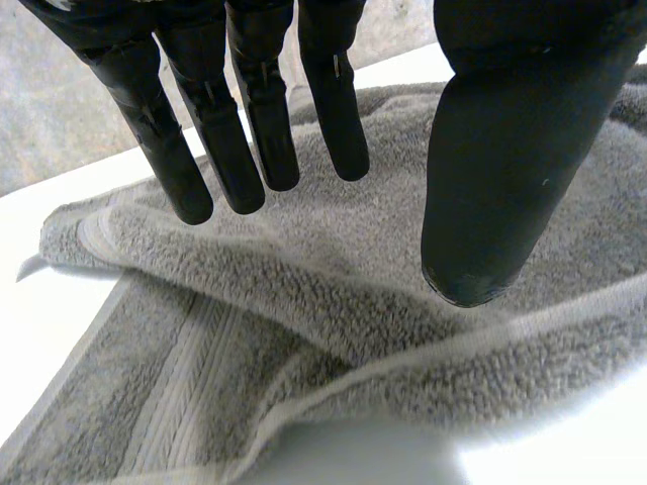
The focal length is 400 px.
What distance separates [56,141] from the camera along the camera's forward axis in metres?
0.639

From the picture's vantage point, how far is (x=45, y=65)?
590 millimetres

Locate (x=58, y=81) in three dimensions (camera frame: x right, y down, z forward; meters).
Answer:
(-0.408, -0.253, 0.603)

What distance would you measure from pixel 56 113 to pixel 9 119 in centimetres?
6.5

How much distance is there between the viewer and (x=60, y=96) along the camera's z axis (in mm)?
612

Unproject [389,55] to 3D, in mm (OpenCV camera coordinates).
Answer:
(122, -356, 735)

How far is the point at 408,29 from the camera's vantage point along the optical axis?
72.6 cm

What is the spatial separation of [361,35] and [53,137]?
547 millimetres

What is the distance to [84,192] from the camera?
21.26 inches

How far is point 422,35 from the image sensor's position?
2.423ft

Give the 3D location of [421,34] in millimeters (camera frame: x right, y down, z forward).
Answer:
(181, -395, 737)

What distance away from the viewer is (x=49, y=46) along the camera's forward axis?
0.581 metres

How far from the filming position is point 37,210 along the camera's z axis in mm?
513

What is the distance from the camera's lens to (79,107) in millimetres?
627
